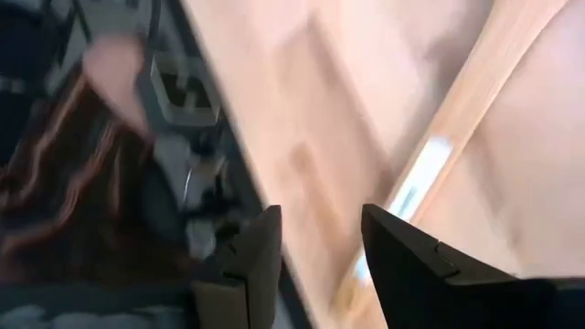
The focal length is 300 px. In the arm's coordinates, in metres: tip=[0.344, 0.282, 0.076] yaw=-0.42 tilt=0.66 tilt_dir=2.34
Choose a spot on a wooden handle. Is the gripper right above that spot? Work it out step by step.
Wooden handle: pixel (518, 18)
Spot straight below the gripper: (394, 183)
Offset right in the image ≈ 0.051 m
Offset up in the image ≈ 0.080 m
Image right, in the arm's axes = (cos(yaw), sin(yaw)) = (cos(-0.42), sin(-0.42)) = (0.913, -0.408)
Image up, in the arm's axes = (-sin(yaw), cos(yaw)) = (0.408, 0.913)
Move = offset right × image right + offset up × image up = 0.051 × (0.913, -0.408) + 0.080 × (0.408, 0.913) = (0.079, 0.052) m
Target = tip + move = (0.344, 0.282) + (0.079, 0.052) = (0.423, 0.334) m
Distance to move = √(0.079² + 0.052²) = 0.095 m
Lined up (within 0.02 m)? 0.095 ≥ 0.02, so no
